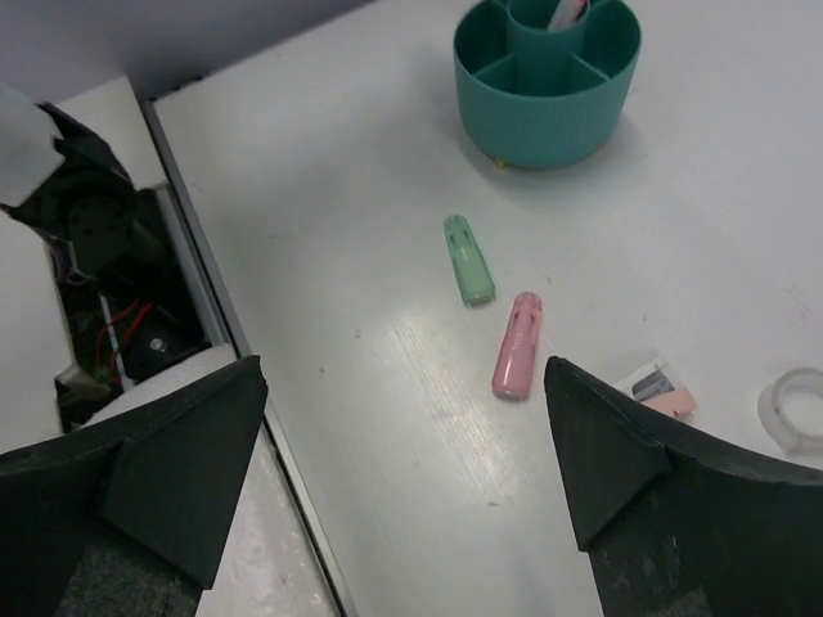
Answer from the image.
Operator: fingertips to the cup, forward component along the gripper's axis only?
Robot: 27.8 cm along the approach axis.
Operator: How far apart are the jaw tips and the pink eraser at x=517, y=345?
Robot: About 24.0 cm from the pink eraser at x=517, y=345.
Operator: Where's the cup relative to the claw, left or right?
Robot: Right, no doubt.
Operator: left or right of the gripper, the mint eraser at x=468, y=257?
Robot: Right!
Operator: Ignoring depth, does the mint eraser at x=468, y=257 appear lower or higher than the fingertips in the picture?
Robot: The mint eraser at x=468, y=257 is higher in the picture.
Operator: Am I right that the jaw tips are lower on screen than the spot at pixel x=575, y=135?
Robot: Yes.
